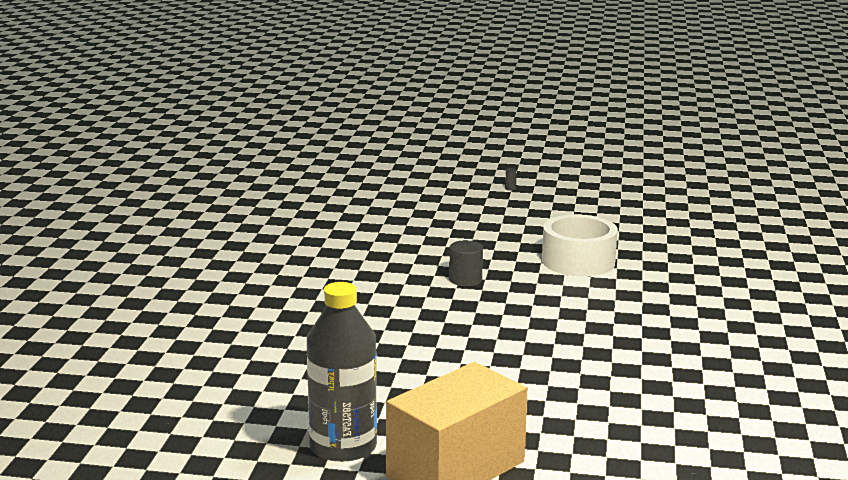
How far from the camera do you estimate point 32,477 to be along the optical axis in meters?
1.162

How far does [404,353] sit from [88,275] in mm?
456

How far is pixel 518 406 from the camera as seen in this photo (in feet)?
3.807

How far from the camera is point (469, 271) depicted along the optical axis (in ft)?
5.113

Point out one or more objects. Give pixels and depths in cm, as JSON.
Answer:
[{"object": "cylinder", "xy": [465, 263], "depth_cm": 155.4}, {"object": "box", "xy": [457, 427], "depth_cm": 110.6}]

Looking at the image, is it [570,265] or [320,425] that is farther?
[570,265]

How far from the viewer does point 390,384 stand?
1.332m

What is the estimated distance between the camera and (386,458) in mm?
1159

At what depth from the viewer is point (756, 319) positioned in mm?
1485

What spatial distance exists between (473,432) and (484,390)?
47mm

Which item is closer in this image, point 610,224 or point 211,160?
point 610,224

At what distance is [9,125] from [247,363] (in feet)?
3.355

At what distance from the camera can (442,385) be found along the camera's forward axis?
1.163m

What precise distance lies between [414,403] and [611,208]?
0.774 metres

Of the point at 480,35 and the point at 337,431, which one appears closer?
the point at 337,431

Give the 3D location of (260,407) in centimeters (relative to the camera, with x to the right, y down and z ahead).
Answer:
(-16.8, 17.3, 128.5)

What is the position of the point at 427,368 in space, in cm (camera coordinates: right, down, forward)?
(0.4, 14.1, 136.6)

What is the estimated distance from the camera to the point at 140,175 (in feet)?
6.376
